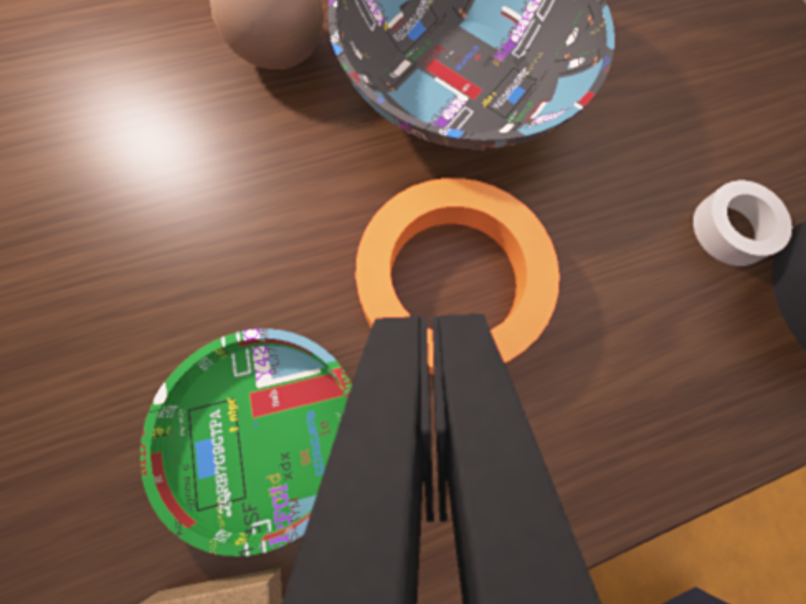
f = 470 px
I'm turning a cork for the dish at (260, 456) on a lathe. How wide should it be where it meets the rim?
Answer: About 0.094 meters
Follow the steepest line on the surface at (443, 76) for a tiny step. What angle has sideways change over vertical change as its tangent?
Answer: About 90°
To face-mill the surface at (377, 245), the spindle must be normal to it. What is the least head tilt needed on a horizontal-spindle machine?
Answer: About 90°
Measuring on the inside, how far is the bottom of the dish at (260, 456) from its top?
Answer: About 0.013 meters
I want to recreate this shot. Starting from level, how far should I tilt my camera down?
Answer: About 75°
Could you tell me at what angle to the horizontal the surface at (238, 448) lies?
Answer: About 0°
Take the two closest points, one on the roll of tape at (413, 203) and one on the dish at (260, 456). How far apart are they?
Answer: About 0.025 meters
